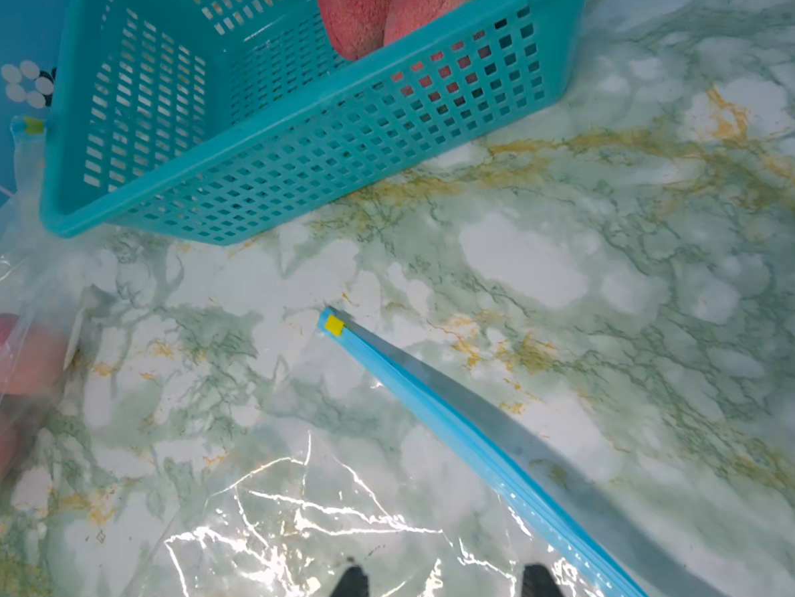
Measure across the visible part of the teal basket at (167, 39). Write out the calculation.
Real size ≈ 32.6 cm
Opposite edges: (55, 94), (561, 94)
Size in the image = 561 - 55 = 506 px
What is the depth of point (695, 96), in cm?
25.3
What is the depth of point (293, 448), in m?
0.283
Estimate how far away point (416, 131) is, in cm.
26.7
